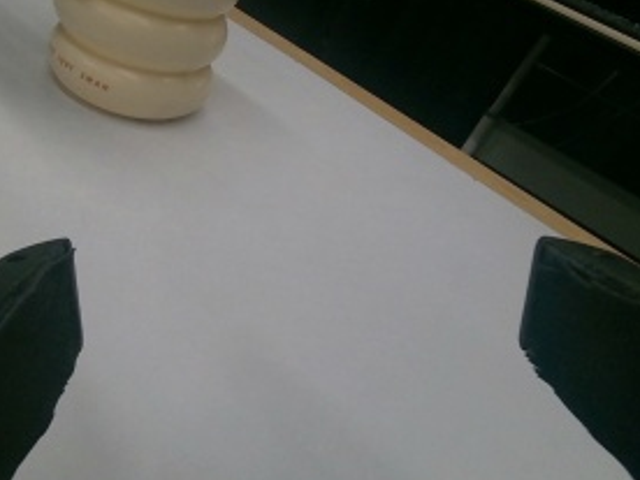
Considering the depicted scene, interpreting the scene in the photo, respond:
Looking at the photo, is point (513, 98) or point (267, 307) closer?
point (267, 307)

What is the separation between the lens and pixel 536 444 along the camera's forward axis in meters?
0.231

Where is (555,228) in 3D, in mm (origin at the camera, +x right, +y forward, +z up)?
(202, 467, 11)

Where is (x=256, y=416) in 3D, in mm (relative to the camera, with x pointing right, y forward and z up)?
(-23, 181, -63)

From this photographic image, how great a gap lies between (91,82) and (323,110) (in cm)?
20.3

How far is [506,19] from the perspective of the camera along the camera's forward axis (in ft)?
4.882

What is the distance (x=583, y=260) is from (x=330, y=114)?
351 millimetres

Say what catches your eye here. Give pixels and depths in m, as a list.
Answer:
- pot [142,38]: 0.255 m

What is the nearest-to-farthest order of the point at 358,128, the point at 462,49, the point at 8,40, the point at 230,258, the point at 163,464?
the point at 163,464 < the point at 230,258 < the point at 8,40 < the point at 358,128 < the point at 462,49

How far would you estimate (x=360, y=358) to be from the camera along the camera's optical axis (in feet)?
0.737

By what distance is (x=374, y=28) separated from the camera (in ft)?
5.314

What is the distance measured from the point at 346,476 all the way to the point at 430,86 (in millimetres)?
1630

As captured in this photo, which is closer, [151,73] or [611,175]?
[151,73]

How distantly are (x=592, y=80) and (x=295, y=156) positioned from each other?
1503mm

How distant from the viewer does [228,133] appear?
0.326 metres

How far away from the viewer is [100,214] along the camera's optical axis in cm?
22.2

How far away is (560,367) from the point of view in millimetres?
90

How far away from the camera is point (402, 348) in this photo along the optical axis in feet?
0.789
